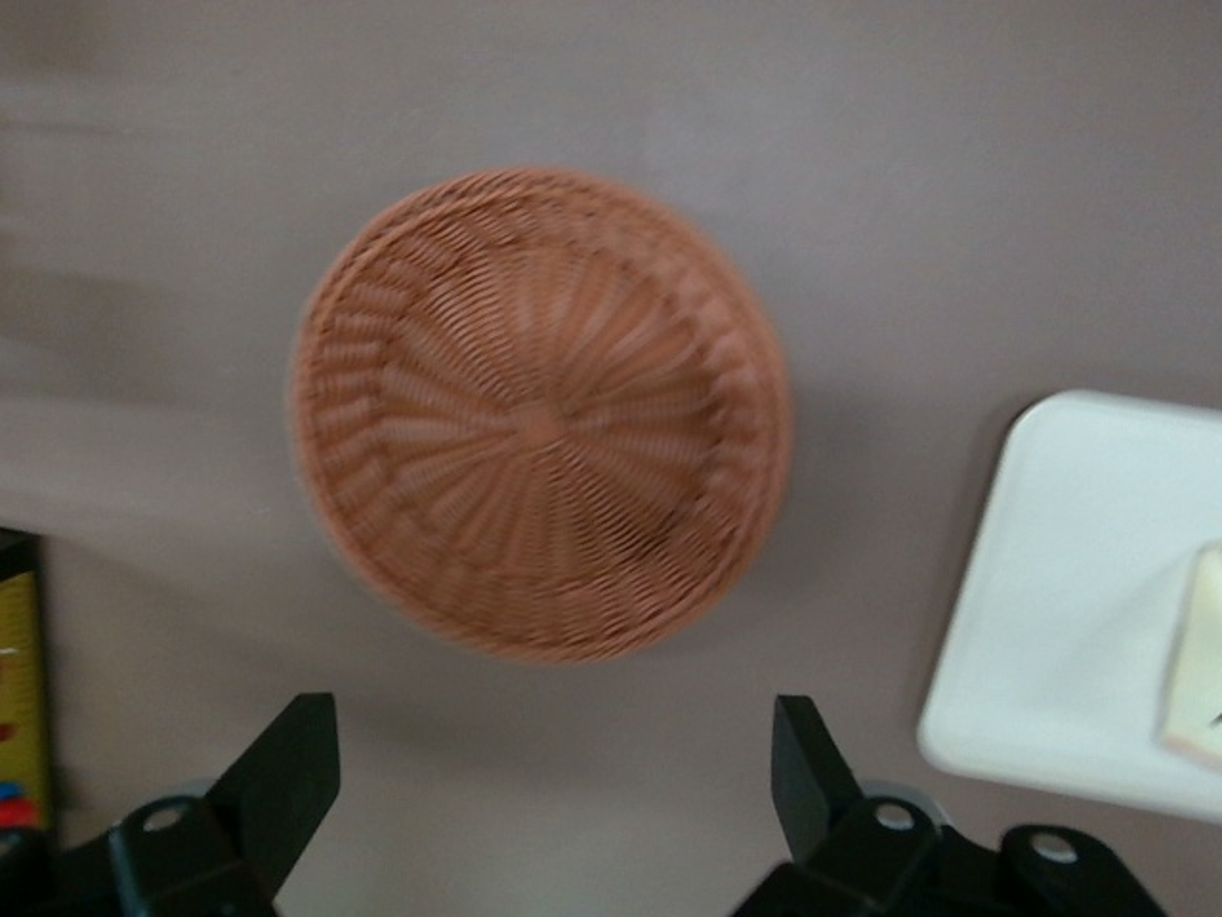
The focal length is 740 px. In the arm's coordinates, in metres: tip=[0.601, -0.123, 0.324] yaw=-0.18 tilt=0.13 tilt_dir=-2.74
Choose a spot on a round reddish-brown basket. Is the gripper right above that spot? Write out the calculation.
Round reddish-brown basket: at (545, 415)
Where the gripper would land: (648, 434)
Gap right in the picture ~ -0.065 m
Gap up in the picture ~ 0.012 m
Picture right, in the arm's axes = (cos(yaw), sin(yaw)) = (cos(-0.18), sin(-0.18)) = (0.984, -0.179)
Picture up, in the arm's axes = (-sin(yaw), cos(yaw)) = (0.179, 0.984)
Move = gap right * picture right + gap up * picture up = -0.065 * (0.984, -0.179) + 0.012 * (0.179, 0.984) = (-0.062, 0.023) m
New position = tip + move = (0.601, -0.123) + (-0.062, 0.023) = (0.539, -0.100) m
Length of the move = sqrt((-0.062)**2 + 0.023**2) = 0.066 m
Lined up (within 0.02 m)? 0.066 >= 0.02, so no
